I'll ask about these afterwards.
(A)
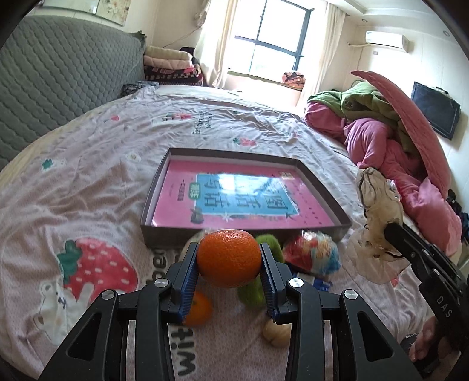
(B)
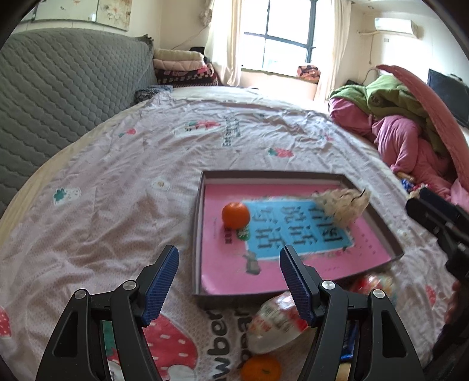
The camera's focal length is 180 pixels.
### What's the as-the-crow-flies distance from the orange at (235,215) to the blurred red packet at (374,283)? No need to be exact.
around 8 in

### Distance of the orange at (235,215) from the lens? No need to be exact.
around 10 in

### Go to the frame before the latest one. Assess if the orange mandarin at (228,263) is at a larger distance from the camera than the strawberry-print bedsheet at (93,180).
nope

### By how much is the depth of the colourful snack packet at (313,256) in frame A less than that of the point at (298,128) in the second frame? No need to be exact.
18 in

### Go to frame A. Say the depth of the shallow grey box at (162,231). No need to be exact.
around 7 in

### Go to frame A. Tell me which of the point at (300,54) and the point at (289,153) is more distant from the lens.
the point at (300,54)

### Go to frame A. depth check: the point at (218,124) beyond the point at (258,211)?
yep

